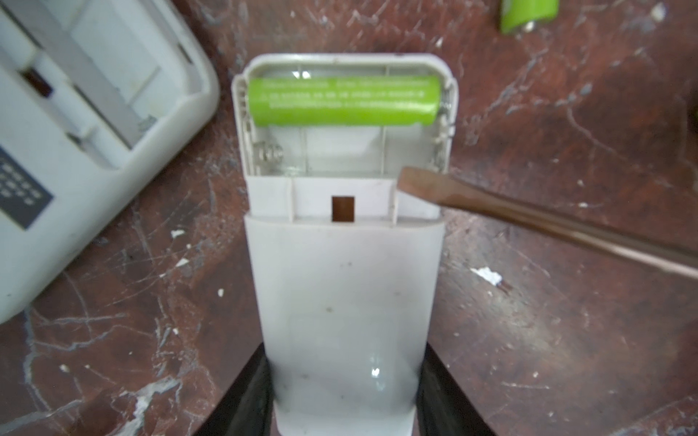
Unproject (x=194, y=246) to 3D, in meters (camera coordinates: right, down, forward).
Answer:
(-0.055, 0.010, 0.088)

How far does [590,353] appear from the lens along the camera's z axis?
91mm

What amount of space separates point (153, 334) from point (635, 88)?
0.180 metres

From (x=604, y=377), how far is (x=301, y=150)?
0.137 m

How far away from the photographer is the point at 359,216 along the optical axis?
0.207ft

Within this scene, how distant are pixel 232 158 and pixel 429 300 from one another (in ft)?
0.235

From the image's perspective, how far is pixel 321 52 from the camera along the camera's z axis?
0.065 metres

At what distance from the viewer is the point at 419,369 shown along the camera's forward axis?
0.267 ft

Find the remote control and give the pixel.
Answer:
(343, 286)

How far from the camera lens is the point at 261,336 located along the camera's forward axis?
0.328 ft

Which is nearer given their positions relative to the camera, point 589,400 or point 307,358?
point 307,358

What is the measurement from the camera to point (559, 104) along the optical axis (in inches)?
2.55

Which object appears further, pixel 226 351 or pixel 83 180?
pixel 226 351

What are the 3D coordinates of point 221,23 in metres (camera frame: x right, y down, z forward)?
(-0.033, -0.048, 0.065)

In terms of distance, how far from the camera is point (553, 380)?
9.7cm

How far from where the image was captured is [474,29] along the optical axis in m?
0.061

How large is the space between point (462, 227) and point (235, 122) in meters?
0.076
